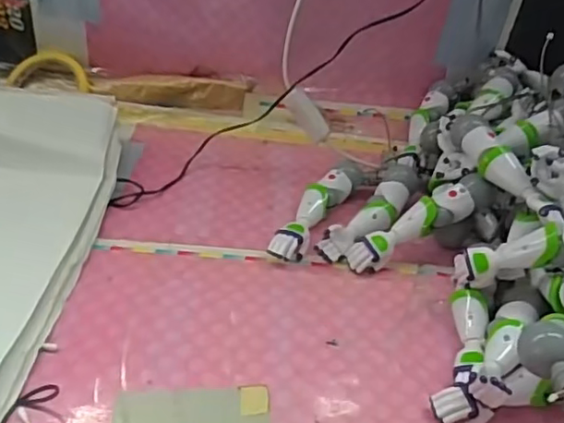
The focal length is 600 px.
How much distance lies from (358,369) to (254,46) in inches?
16.02

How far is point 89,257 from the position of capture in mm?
532

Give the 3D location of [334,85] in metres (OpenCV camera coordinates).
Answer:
(0.064, -0.153, 0.730)

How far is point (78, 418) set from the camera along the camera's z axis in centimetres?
41.1

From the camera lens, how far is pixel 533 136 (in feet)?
1.802

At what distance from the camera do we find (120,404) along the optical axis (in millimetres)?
359

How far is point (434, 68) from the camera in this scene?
28.06 inches

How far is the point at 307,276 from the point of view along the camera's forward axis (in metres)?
0.528

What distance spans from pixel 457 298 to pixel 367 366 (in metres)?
0.100

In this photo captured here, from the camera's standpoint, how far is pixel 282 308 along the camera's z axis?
497 millimetres

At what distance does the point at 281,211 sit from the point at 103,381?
239 mm

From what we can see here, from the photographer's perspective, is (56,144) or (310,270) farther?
(56,144)

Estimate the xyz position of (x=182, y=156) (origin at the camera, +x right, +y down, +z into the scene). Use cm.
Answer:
(-10.8, -6.0, 66.4)

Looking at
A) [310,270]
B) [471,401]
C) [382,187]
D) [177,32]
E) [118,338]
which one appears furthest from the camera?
[177,32]

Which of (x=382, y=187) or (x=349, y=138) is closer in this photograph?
(x=382, y=187)

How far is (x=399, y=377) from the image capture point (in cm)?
44.4

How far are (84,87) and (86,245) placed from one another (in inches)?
10.01

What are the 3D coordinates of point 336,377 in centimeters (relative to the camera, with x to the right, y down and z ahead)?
(4.1, 12.3, 44.5)

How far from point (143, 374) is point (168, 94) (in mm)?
378

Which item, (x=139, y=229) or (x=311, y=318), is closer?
(x=311, y=318)

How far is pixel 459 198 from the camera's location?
0.529 metres

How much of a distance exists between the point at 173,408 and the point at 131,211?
26.6cm

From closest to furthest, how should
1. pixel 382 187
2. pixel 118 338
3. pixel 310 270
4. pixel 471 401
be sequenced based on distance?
pixel 471 401 → pixel 118 338 → pixel 310 270 → pixel 382 187
